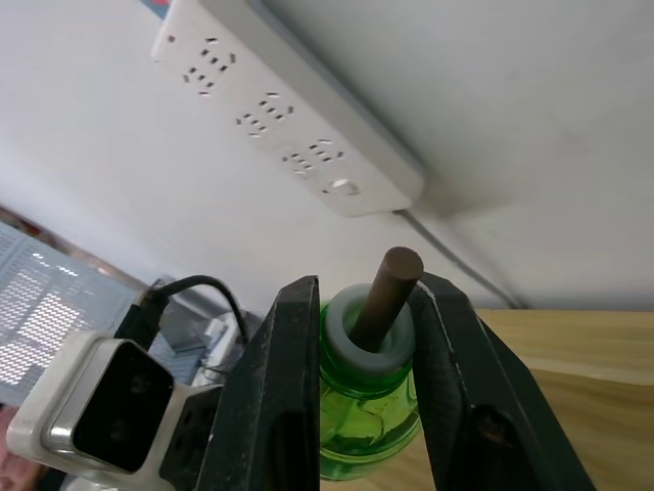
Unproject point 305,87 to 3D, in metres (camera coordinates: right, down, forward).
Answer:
(-0.014, -0.092, 0.237)

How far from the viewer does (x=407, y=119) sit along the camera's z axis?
26.6cm

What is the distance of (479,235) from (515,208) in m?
0.05

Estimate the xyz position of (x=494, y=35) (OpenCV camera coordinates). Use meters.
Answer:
(0.084, -0.104, 0.199)

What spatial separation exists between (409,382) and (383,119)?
217 mm

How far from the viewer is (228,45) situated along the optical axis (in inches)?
8.95

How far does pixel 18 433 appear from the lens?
0.471 ft

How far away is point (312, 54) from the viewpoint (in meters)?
0.25

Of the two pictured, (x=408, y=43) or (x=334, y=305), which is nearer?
(x=334, y=305)

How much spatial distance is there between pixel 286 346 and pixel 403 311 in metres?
0.03

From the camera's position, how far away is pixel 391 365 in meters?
0.08

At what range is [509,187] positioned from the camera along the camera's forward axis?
0.28 metres

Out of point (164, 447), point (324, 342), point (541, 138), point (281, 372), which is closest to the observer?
point (281, 372)

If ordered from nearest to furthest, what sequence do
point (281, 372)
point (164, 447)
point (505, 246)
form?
point (281, 372)
point (164, 447)
point (505, 246)

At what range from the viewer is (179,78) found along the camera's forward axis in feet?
0.89

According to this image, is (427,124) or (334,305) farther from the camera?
(427,124)

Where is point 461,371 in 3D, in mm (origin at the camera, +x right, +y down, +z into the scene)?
(22, 21, 65)

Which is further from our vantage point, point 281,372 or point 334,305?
point 334,305

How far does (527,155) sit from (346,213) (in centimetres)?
14.4

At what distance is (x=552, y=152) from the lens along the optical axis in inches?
9.48

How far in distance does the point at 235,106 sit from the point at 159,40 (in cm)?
6.0

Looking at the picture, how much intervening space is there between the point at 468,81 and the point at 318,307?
19.5cm

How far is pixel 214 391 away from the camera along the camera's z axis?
0.644ft
